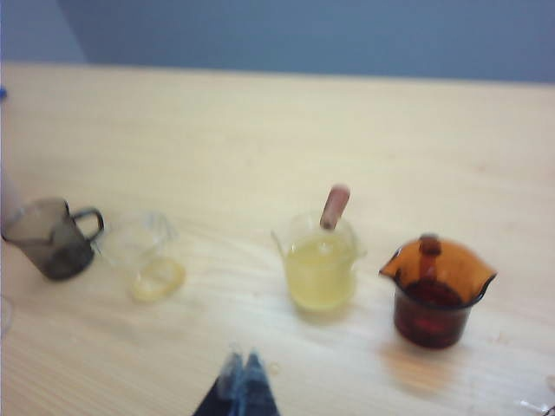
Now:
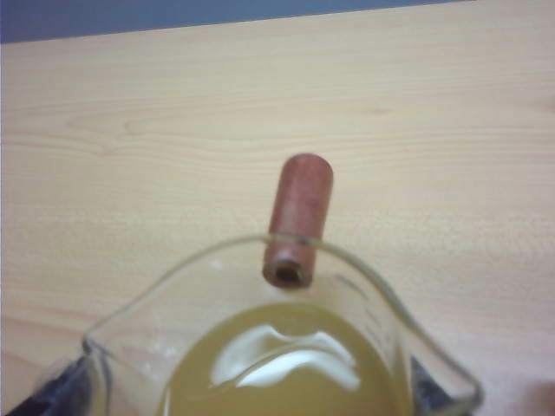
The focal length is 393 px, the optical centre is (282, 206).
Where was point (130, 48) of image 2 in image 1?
[256, 87]
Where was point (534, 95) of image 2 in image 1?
[475, 161]
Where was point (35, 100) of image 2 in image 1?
[205, 120]
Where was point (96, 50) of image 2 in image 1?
[235, 85]
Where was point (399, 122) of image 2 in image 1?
[399, 167]
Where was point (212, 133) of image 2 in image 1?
[302, 159]
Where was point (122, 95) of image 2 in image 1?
[254, 125]
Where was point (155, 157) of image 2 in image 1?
[274, 168]
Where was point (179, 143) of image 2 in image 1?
[286, 162]
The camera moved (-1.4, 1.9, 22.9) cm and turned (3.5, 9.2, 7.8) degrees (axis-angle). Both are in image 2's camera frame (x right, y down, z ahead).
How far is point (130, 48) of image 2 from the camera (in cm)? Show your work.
Match in image 1: (256, 87)
Lens distortion: small
Without the rotation = (256, 87) rotated by (-3.5, -9.2, -7.8) degrees = (178, 119)
Parallax in y = 119 - 48 = 71 px
Pixels from centre = 119 - 206 = -87 px
Depth = (focal length · move down - pixels from centre · move ahead) / parallax = (393 · 1.9 - (-87) · 22.9) / 71 = (746.7 - (-1992.3)) / 71 = 2739 / 71 = 38.6 cm
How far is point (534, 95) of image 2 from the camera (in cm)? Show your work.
Match in image 1: (475, 161)
Lens distortion: small
Without the rotation = (475, 161) rotated by (-3.5, -9.2, -7.8) degrees = (395, 167)
Parallax in x = 395 - 534 = -139 px
Pixels from centre = 395 - 282 = 113 px
Depth = (focal length · move right - pixels from centre · move ahead) / parallax = (393 · (-1.4) - 113 · 22.9) / (-139) = (-550.2 - 2587.7) / (-139) = -3137.9 / (-139) = 22.6 cm
